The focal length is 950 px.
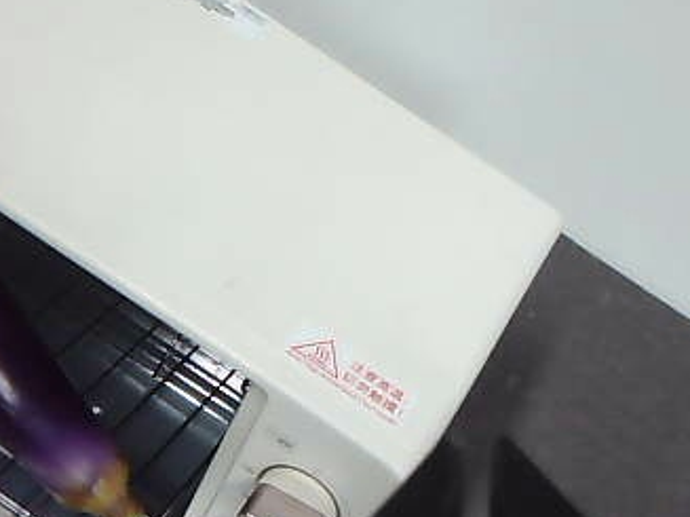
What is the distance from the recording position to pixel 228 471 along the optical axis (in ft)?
1.315

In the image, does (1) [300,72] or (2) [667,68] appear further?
(2) [667,68]

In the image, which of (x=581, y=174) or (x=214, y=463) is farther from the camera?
(x=581, y=174)

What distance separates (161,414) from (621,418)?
0.368 meters

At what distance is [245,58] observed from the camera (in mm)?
488

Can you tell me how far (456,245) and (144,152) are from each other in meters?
0.146

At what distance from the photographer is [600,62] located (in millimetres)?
729

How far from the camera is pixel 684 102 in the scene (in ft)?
2.345

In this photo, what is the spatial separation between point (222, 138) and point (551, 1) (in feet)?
1.246

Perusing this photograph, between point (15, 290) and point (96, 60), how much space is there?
0.466 ft

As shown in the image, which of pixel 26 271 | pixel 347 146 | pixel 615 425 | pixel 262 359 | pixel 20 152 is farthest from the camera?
pixel 615 425

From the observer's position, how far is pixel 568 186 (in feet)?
2.632

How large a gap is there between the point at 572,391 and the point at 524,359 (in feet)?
0.144

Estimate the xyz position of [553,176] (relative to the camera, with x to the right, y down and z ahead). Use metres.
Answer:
(0.179, -0.071, 0.804)

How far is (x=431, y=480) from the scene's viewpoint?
0.344 ft

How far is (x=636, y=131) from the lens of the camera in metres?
0.747

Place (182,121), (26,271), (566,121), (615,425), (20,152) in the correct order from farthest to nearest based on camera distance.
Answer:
1. (566,121)
2. (615,425)
3. (26,271)
4. (182,121)
5. (20,152)

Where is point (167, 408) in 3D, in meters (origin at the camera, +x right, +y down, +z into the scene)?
(-0.089, 0.077, 0.505)

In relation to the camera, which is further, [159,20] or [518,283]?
[159,20]

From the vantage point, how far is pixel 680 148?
0.736 m

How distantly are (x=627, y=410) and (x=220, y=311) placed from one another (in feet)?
1.455

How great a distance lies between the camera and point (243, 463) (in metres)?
0.392

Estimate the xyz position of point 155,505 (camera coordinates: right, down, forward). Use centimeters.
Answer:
(-8.7, 11.4, 46.1)
